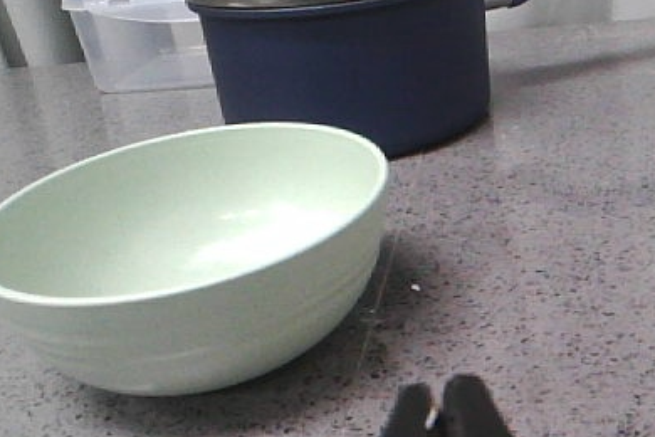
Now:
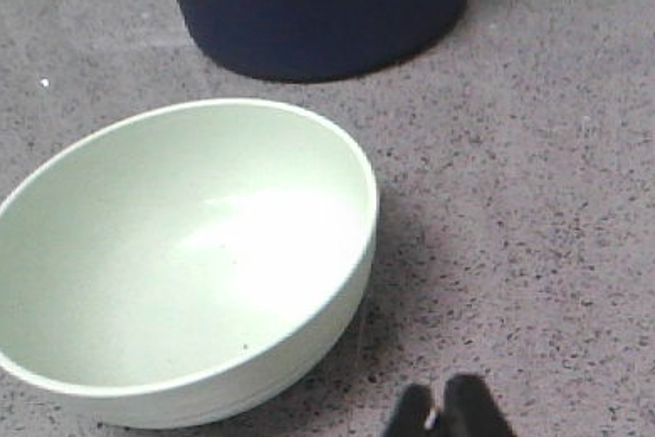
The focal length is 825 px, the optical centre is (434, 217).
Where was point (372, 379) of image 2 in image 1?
[374, 375]
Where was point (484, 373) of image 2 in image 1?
[494, 370]
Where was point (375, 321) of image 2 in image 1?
[382, 331]
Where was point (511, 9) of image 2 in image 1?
[533, 115]
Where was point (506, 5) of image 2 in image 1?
[528, 113]
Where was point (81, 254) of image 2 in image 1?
[89, 262]
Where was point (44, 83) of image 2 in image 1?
hidden
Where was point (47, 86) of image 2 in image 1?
hidden
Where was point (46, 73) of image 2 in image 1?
hidden
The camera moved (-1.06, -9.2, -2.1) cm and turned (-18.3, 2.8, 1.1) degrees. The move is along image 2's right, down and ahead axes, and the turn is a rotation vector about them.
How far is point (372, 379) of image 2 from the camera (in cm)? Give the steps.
In image 1: (374, 375)
Lens distortion: small
Corrected for the turn = (374, 375) rotated by (18.3, -2.8, -1.1) degrees = (334, 111)
Shift in y = 111 - 379 = -268 px
Pixels from centre = 111 - 217 = -106 px
Depth = (focal length * move down - pixels from centre * move ahead) / shift = (825 * (-9.2) - (-106) * (-2.1)) / (-268) = (-7590 - 222.6) / (-268) = -7812.6 / (-268) = 29.2 cm
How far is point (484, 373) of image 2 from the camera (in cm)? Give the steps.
In image 1: (494, 370)
Lens distortion: small
Corrected for the turn = (494, 370) rotated by (18.3, -2.8, -1.1) degrees = (453, 103)
Shift in y = 103 - 373 = -270 px
Pixels from centre = 103 - 217 = -114 px
Depth = (focal length * move down - pixels from centre * move ahead) / shift = (825 * (-9.2) - (-114) * (-2.1)) / (-270) = (-7590 - 239.4) / (-270) = -7829.4 / (-270) = 29.0 cm
